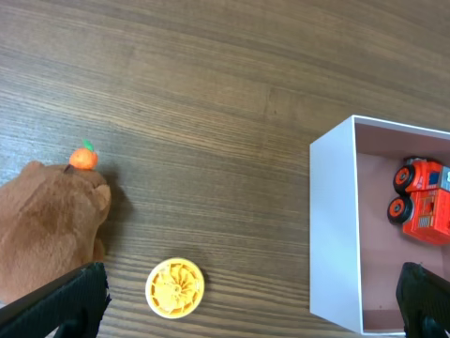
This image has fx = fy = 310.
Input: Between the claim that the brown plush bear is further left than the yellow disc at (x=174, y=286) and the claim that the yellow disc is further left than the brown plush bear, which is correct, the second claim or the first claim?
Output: the first claim
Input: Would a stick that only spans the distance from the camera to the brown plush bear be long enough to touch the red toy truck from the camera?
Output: no
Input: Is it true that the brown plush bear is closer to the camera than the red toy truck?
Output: yes
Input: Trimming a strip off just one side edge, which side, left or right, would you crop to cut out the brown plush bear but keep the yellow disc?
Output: left
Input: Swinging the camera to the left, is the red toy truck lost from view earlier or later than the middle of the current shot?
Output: earlier
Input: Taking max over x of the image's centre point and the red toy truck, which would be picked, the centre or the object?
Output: the object
